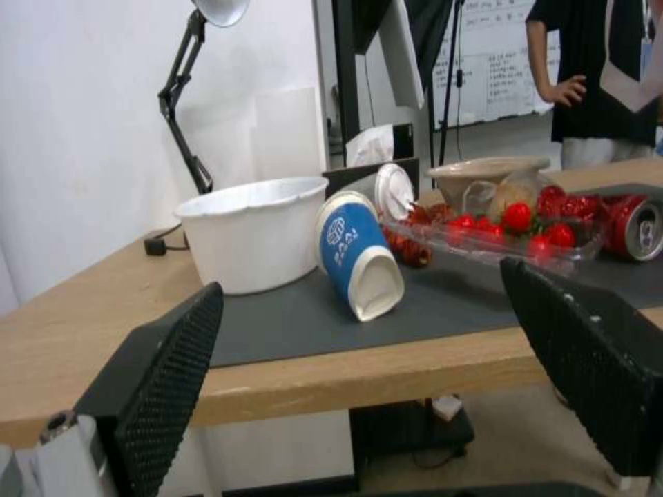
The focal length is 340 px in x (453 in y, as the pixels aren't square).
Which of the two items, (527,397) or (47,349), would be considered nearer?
(47,349)

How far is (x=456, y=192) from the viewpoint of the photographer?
1.928 feet

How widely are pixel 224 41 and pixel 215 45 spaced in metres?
0.02

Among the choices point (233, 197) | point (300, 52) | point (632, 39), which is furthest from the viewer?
point (632, 39)

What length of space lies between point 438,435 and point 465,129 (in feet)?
7.34

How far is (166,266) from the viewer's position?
60.4 centimetres

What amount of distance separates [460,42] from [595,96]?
1318 mm

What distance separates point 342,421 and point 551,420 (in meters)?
0.80

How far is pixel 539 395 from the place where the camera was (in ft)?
4.42

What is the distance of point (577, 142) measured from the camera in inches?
52.83

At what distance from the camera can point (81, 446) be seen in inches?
2.48

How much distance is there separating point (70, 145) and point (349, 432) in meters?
0.98

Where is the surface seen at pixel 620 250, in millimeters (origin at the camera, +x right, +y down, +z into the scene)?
(318, -6, 365)

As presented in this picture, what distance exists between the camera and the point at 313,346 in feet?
1.03

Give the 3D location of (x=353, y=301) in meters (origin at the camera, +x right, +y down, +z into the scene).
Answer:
(0.022, 0.033, 0.328)

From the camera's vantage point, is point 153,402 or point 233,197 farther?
point 233,197

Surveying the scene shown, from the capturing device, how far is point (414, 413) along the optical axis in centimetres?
123.6

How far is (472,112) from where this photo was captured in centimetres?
252.5

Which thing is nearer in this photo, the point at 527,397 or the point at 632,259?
the point at 632,259

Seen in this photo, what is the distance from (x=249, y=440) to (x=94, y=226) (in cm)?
64.5

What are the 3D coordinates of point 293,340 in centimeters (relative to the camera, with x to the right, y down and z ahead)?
(-3.7, 6.1, 32.5)

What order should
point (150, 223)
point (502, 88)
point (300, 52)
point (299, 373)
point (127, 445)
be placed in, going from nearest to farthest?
point (127, 445) → point (299, 373) → point (300, 52) → point (150, 223) → point (502, 88)

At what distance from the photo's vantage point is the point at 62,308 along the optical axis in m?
0.49
